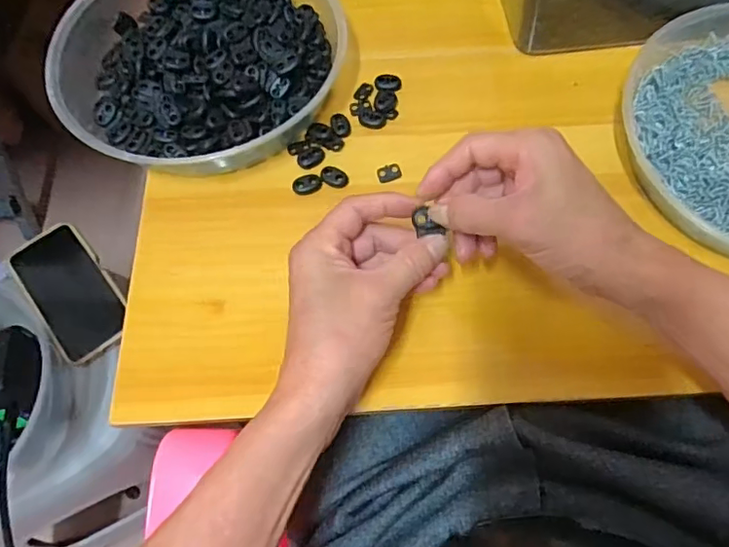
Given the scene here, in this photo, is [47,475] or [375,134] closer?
[375,134]

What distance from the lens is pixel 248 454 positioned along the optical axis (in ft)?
0.941

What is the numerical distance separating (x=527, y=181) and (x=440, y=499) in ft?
0.718

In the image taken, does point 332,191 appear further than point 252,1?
No

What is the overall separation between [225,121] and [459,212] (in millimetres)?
221

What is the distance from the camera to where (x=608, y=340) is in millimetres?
361

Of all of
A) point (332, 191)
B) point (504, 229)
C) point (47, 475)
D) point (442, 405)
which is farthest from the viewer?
point (47, 475)

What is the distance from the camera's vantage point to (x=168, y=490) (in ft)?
1.142

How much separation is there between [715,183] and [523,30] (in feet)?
0.637

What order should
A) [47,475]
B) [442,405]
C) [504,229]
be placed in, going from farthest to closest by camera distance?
[47,475] > [442,405] > [504,229]

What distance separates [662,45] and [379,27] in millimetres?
238

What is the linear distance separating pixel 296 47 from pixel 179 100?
0.337 ft

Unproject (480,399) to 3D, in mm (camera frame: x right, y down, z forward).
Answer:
(76, 83, 352)

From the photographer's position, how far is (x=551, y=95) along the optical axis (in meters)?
0.440

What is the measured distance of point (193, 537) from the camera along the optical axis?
276 mm

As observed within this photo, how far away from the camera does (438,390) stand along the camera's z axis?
0.354 m

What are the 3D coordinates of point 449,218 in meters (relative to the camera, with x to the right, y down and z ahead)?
(0.051, -0.033, 0.324)

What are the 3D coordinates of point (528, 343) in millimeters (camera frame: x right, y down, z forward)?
(112, 48, 363)

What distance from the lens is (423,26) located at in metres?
0.482

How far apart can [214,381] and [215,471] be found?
0.326 ft

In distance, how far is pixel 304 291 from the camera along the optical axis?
1.018 ft

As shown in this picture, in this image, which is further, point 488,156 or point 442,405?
point 442,405

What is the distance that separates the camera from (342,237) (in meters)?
0.326
